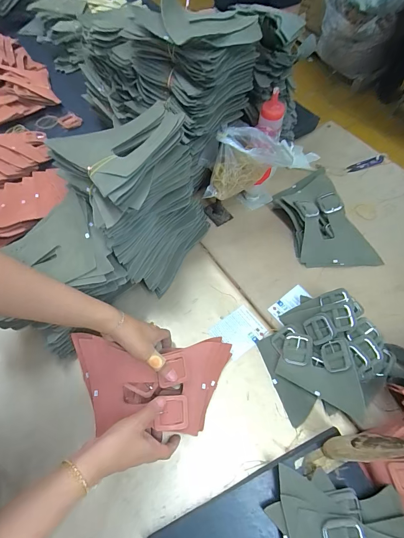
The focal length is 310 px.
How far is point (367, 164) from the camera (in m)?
0.756
